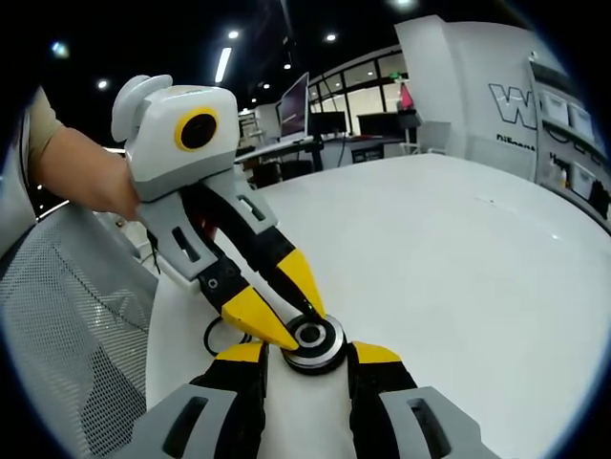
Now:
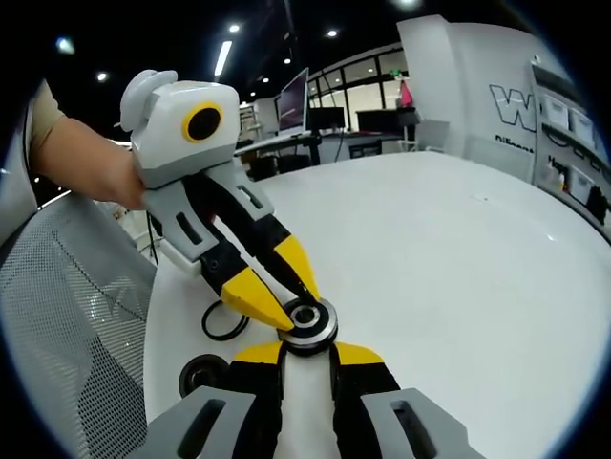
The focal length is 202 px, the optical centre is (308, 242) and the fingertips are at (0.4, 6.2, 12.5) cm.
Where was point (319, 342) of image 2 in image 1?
[326, 361]
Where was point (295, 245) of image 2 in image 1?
[299, 260]
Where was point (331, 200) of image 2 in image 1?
[335, 207]
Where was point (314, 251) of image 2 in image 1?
[319, 263]
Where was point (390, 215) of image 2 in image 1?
[396, 222]
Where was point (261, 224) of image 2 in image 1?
[263, 237]
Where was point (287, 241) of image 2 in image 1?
[291, 256]
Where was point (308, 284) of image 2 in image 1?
[314, 301]
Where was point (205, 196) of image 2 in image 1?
[204, 208]
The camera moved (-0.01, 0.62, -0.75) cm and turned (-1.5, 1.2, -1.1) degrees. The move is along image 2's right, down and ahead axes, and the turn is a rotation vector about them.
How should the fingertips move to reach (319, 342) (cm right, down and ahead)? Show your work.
Same point in image 1: (326, 361)
Lens distortion: too large to triangulate
Depth ≈ 11.4 cm
Right of the camera ≈ 0.7 cm
Down from the camera ≈ 6.2 cm
Offset = (right, down, depth) - fingertips = (0.7, 6.2, 11.4) - (0.4, 6.2, 12.5) = (0.3, 0.0, -1.1) cm
Would closing now pinch that exact spot? yes
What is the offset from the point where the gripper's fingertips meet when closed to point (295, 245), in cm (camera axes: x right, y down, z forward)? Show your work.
Same point in image 1: (299, 260)
Lens distortion: small
With the camera's turn undone = (299, 260) rotated by (1.5, -1.2, 1.1) degrees = (294, 254)
Disparity in y = 254 - 245 = 9 px, too small to triangulate
Depth ≈ 13.7 cm
Right of the camera = (x - centre x) · depth / focal length = (295 - 308) · 13.7 / 202 = -0.9 cm
Down from the camera = (y - centre y) · depth / focal length = (245 - 242) · 13.7 / 202 = 0.2 cm
Offset = (right, down, depth) - fingertips = (-0.9, 0.2, 13.7) - (0.4, 6.2, 12.5) = (-1.3, -6.0, 1.2) cm
Would closing now pinch that exact spot? no
